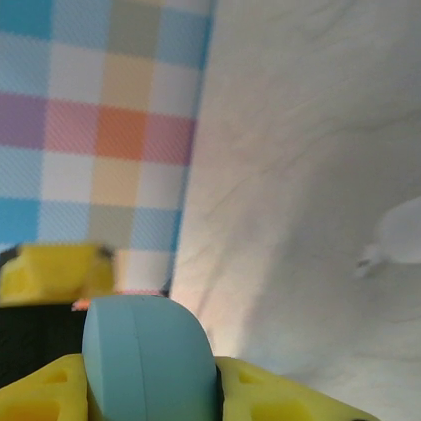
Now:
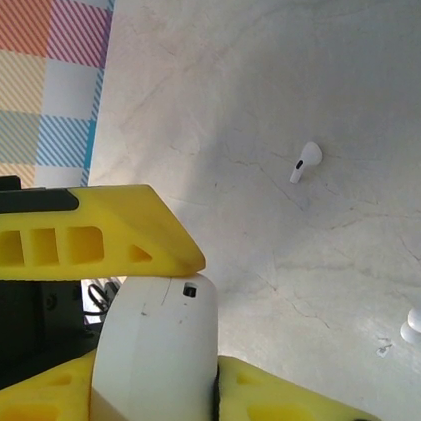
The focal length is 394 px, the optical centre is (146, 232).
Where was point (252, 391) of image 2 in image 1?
on the gripper
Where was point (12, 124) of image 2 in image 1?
[111, 216]
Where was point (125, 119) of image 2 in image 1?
[208, 212]
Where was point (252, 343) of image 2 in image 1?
out of view
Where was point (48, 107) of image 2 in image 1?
[141, 201]
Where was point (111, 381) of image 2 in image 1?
moved
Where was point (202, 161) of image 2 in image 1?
[278, 254]
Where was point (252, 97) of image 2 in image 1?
[320, 201]
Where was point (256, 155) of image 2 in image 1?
[327, 251]
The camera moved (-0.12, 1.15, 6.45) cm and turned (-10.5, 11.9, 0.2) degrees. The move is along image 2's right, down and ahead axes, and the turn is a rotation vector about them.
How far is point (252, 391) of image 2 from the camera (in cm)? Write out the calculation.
In image 1: it moves with the camera, so can't triangulate
Depth ≈ 7.3 cm
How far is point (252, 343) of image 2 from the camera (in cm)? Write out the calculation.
In image 1: out of view, so can't triangulate
Depth ≈ 33.2 cm
